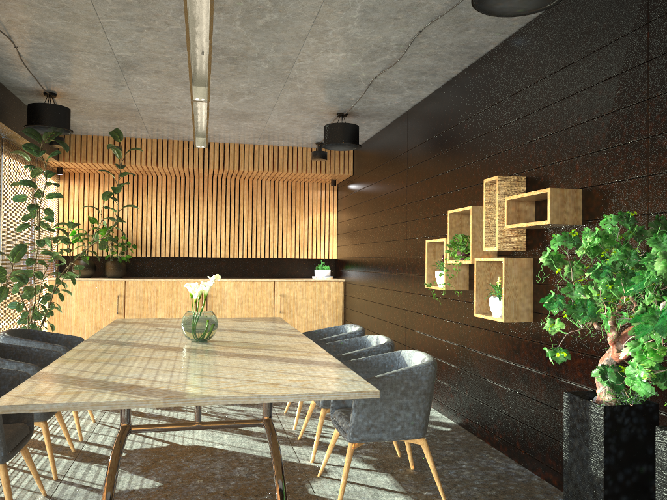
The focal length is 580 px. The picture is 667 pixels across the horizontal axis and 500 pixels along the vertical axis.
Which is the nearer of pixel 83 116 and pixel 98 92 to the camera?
pixel 98 92

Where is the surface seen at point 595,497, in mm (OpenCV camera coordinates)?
(1318, 1249, 2910)

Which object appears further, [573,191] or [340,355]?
[340,355]

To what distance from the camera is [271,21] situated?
4606mm

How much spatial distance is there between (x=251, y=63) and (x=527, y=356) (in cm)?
366

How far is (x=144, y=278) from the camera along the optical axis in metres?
9.53

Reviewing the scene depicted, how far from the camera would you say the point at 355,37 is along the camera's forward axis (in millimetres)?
4905

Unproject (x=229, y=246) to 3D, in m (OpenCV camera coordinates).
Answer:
(-1.92, -0.07, 10.66)

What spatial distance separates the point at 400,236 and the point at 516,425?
10.8 feet

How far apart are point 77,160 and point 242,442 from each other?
5.80 m

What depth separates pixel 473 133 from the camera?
17.8 feet

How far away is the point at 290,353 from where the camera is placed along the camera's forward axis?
4.13 m

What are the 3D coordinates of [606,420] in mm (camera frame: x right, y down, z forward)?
(1353, 844, 2861)

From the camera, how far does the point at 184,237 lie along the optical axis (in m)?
10.5

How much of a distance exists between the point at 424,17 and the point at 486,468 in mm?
3532

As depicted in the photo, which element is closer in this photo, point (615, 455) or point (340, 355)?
point (615, 455)

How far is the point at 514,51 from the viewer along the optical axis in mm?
4738

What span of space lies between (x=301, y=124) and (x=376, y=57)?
9.21 ft

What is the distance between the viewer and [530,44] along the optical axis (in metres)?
4.51

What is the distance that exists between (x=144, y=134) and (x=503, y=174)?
5.93m

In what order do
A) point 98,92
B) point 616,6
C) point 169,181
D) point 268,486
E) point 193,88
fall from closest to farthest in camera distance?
1. point 616,6
2. point 268,486
3. point 193,88
4. point 98,92
5. point 169,181

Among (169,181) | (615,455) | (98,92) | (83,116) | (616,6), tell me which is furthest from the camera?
(169,181)

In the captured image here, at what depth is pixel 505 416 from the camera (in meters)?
4.80
